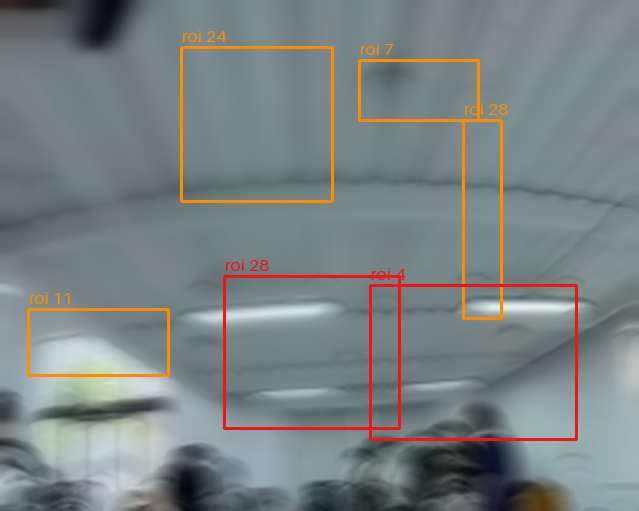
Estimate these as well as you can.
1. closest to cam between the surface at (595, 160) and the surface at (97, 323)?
surface at (595, 160)
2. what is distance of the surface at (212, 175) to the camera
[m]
2.27
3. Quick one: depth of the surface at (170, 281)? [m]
3.20
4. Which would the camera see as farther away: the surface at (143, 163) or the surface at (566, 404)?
surface at (566, 404)
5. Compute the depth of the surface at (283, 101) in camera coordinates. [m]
1.88
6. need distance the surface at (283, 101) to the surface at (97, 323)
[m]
2.65
